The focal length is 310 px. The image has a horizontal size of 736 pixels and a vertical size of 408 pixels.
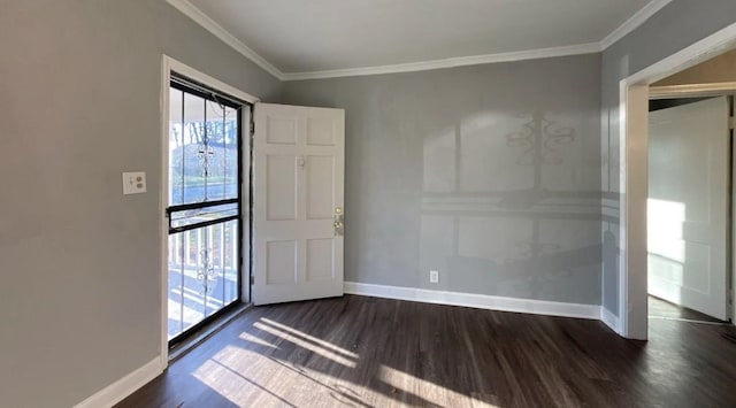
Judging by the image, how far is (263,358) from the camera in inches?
87.0

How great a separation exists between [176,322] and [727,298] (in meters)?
4.63

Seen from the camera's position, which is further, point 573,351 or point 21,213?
point 573,351

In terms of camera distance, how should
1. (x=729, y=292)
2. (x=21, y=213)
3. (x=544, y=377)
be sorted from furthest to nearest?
1. (x=729, y=292)
2. (x=544, y=377)
3. (x=21, y=213)

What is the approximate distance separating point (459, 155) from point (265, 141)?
1.93 m

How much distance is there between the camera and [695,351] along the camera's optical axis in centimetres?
229

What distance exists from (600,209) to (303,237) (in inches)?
111

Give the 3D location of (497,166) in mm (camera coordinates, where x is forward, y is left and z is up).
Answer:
(3045, -1257, 369)

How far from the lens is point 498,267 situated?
10.1 ft

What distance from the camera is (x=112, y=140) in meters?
1.72

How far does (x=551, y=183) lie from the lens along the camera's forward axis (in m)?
2.93

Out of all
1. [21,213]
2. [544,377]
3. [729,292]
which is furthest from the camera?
[729,292]

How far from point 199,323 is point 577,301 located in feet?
11.1

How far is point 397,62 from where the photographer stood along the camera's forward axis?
3.18 metres

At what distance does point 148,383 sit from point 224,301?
3.58 feet

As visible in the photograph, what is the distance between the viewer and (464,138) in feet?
10.2

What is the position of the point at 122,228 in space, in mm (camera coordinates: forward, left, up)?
(1797, 1408, -139)

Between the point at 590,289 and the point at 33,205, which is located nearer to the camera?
the point at 33,205

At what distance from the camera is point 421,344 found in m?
2.42

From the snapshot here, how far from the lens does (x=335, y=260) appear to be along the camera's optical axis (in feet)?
11.1

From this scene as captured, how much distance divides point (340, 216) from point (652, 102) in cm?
370

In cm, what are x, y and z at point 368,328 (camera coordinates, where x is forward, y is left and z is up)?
(268, 0, -106)
